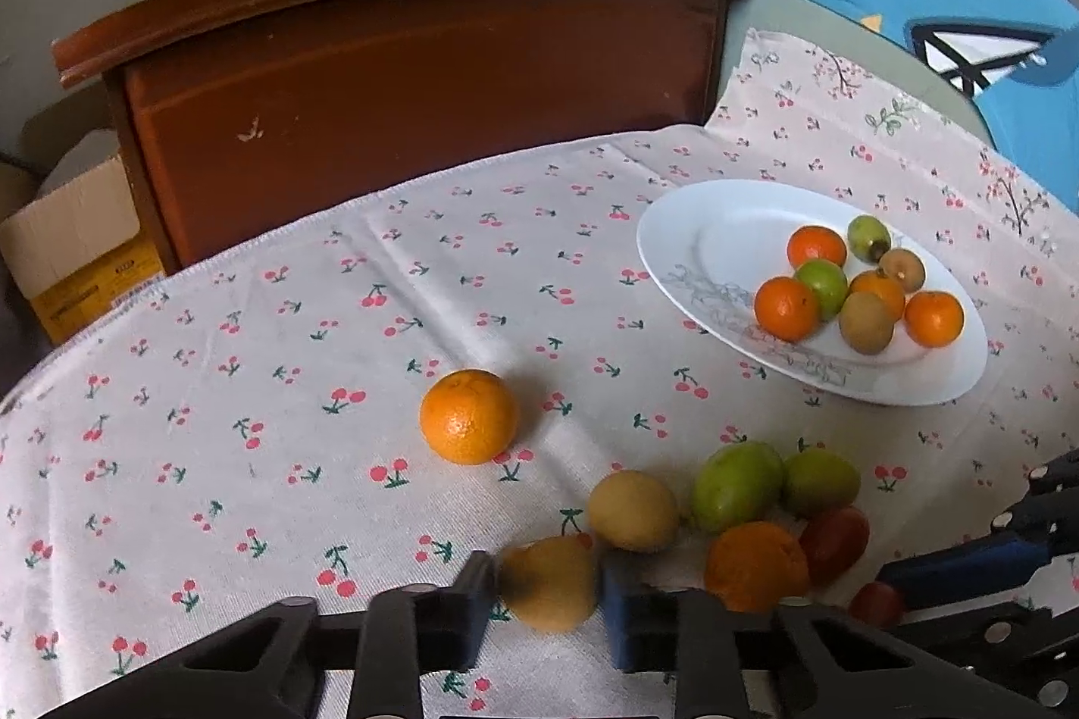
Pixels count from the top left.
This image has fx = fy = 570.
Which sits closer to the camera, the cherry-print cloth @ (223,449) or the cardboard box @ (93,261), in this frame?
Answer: cherry-print cloth
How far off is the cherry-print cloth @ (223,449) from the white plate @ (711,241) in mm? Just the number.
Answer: 266
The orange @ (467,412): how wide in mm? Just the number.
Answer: 33
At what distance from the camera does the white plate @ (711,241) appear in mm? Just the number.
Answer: 297
